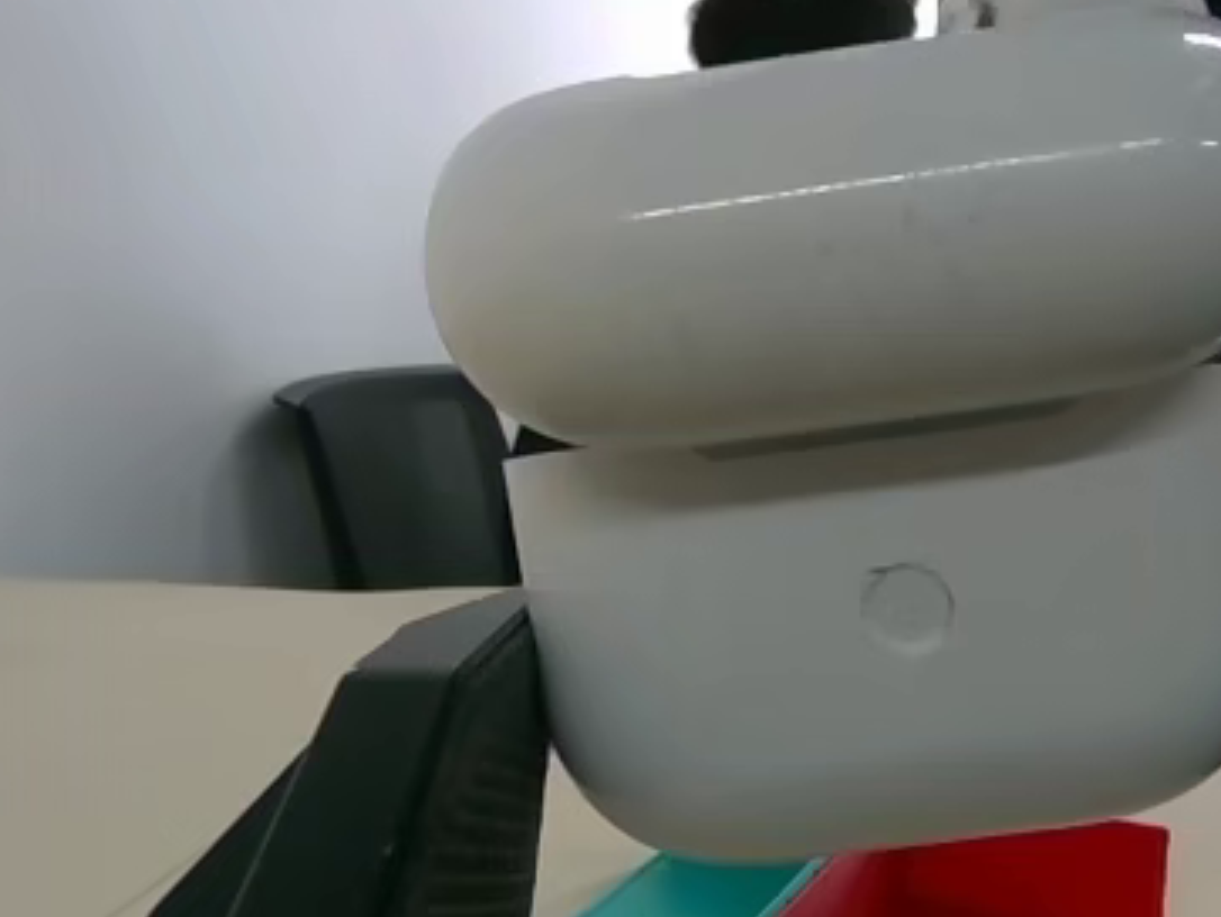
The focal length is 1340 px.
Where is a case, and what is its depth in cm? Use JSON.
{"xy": [888, 547], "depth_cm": 8.5}
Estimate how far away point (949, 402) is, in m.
0.08
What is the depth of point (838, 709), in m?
0.09
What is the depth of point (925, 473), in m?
0.08
